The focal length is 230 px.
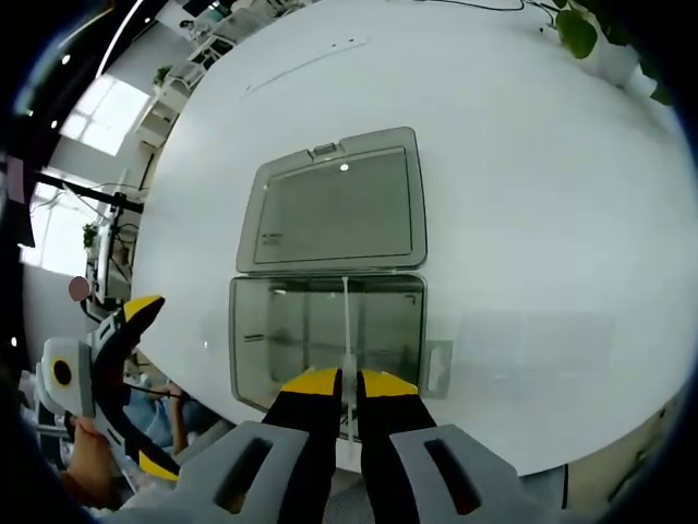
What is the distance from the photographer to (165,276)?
1.117 ft

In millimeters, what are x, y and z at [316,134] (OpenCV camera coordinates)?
(-38, -151, 232)

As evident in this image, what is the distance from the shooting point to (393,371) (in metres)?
0.165

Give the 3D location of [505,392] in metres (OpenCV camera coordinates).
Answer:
(0.119, 0.096, 0.127)

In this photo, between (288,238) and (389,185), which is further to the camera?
(288,238)

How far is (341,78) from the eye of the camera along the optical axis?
23.7 centimetres

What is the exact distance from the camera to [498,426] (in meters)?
0.122

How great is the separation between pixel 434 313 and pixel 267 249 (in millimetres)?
148

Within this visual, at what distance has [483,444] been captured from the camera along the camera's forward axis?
12.3 centimetres

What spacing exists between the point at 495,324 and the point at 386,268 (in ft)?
0.307

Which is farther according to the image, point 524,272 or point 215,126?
point 215,126

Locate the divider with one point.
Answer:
(346, 321)

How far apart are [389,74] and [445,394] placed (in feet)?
1.119

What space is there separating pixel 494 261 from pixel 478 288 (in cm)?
2.4

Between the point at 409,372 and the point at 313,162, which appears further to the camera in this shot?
the point at 313,162

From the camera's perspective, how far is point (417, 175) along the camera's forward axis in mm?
149

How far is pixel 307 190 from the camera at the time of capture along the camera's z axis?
0.195 meters

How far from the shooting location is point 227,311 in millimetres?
247
